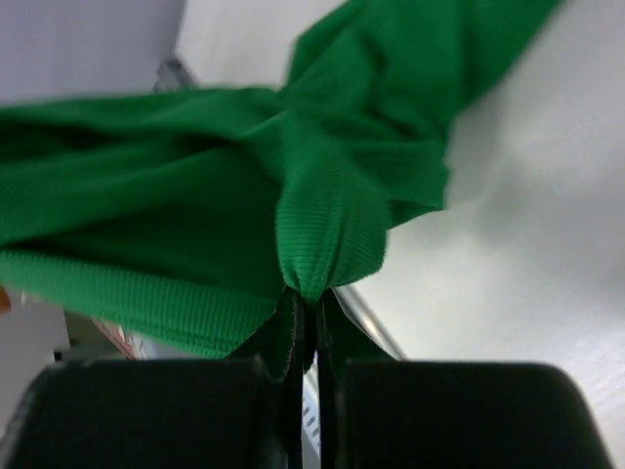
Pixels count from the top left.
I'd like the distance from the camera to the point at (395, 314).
The point at (395, 314) sits about 12.2 in away.
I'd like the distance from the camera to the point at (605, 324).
The point at (605, 324) sits about 8.0 in away.
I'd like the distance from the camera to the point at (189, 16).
The point at (189, 16) sits about 21.5 in away.
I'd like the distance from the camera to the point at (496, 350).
The point at (496, 350) sits about 9.8 in away.
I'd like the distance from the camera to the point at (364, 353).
The point at (364, 353) sits about 3.1 in away.
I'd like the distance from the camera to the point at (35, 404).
The point at (35, 404) sits about 1.3 in away.
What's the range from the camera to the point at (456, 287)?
Estimated at 10.5 in.
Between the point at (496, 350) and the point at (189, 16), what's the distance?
I'd say 22.8 in.
